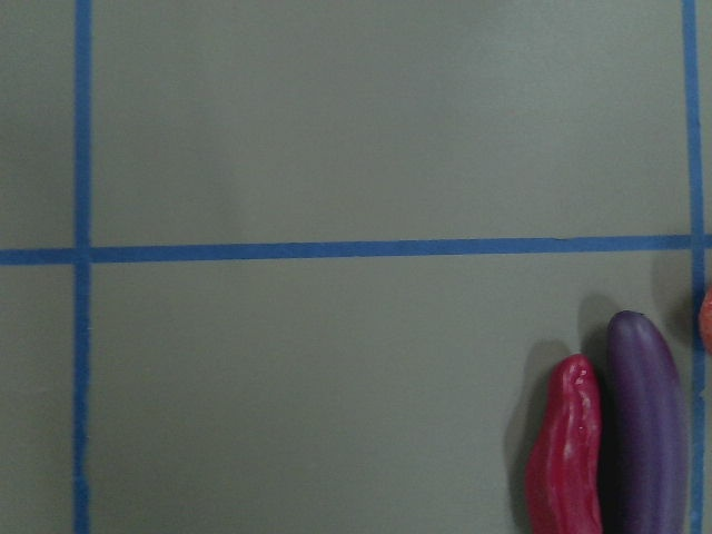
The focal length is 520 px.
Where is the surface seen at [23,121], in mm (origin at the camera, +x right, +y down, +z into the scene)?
(-201, -89, 312)

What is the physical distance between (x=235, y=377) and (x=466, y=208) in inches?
7.20

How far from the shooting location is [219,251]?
32.2 cm

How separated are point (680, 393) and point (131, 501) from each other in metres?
0.345

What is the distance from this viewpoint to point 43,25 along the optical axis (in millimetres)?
313

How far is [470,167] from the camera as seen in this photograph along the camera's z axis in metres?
0.336

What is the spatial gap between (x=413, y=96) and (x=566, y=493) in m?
0.265

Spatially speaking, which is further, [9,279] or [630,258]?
[630,258]

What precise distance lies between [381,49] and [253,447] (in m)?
0.266

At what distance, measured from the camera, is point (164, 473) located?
32.0 centimetres

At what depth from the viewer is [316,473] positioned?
32.8 centimetres

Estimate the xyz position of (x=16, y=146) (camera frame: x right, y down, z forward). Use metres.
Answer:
(-0.206, -0.075, 0.311)

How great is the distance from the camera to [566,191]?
0.342 m

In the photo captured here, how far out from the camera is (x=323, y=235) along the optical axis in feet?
1.076

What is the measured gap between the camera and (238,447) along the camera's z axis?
32.4 centimetres

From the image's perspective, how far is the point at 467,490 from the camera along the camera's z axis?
33.8cm

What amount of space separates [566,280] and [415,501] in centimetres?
17.5

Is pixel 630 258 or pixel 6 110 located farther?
pixel 630 258

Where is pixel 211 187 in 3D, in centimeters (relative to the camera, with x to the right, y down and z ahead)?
(-9.0, -5.1, 32.2)

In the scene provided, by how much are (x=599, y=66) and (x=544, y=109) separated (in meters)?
0.048
